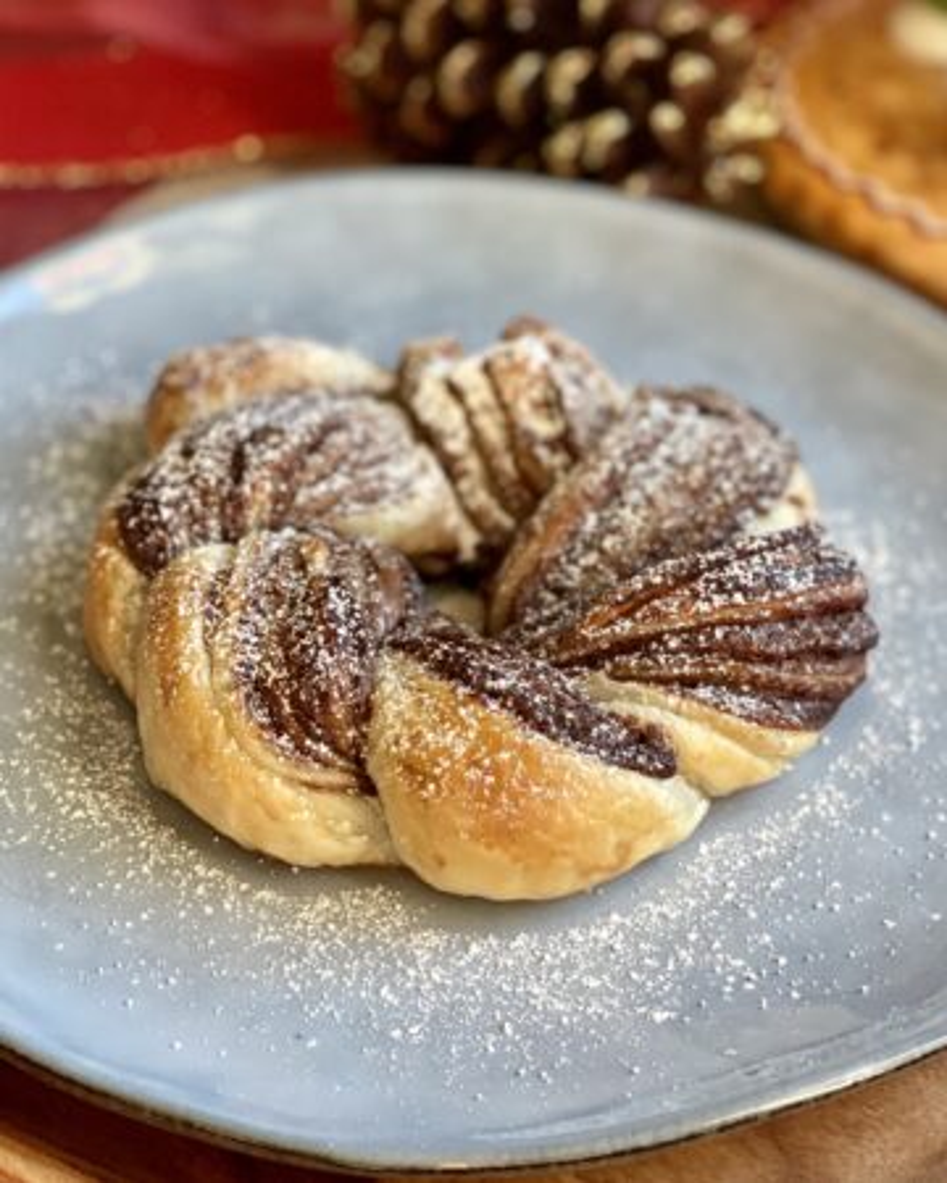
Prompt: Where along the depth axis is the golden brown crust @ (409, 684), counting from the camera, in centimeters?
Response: 40.6

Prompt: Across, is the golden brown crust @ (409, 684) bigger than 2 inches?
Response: Yep

